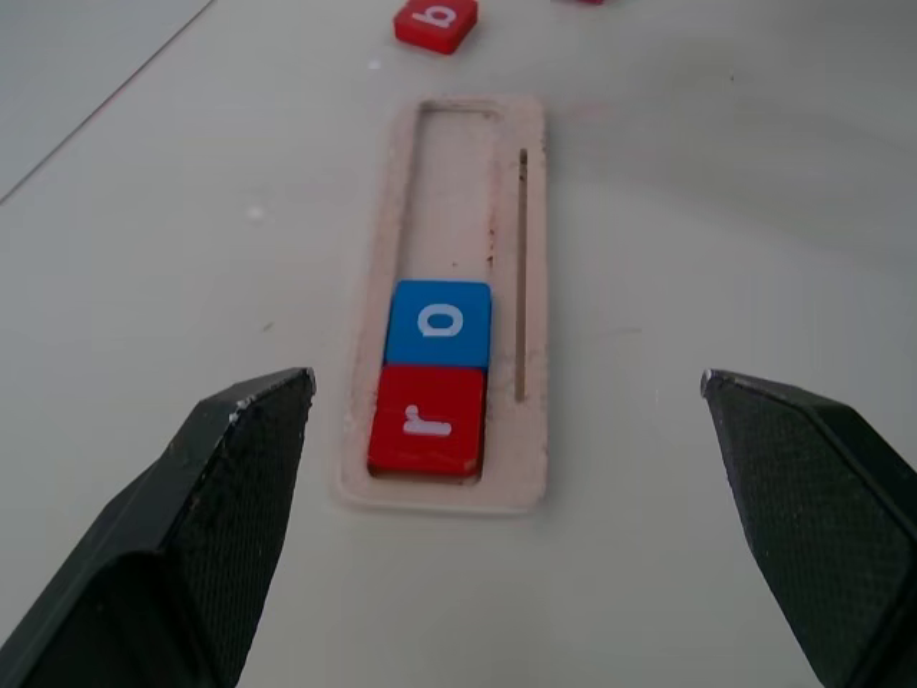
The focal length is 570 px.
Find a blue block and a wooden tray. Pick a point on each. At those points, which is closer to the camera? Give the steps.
Blue block: at (440, 318), depth ≈ 17.9 cm
Wooden tray: at (463, 187), depth ≈ 21.0 cm
Depths: 17.9 < 21.0
Closer to the camera: blue block
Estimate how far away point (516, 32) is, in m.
0.253
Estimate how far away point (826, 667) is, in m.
0.069
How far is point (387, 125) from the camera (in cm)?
22.6
